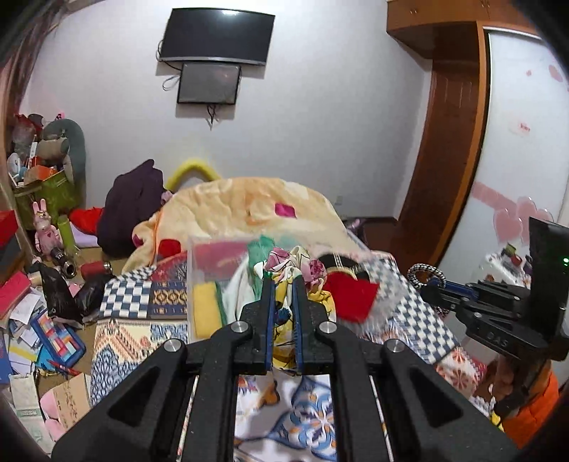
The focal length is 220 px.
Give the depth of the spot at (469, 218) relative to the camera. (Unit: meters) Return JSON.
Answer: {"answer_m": 1.006}
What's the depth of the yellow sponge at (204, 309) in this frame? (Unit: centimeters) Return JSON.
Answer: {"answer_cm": 18.9}
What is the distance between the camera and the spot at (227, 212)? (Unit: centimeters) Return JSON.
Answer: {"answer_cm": 77.5}
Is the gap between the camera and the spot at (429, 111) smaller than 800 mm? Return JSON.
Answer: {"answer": false}
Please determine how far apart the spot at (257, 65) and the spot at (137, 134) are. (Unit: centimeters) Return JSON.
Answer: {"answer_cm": 96.2}
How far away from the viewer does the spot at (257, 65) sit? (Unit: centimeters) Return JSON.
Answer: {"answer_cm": 120.1}
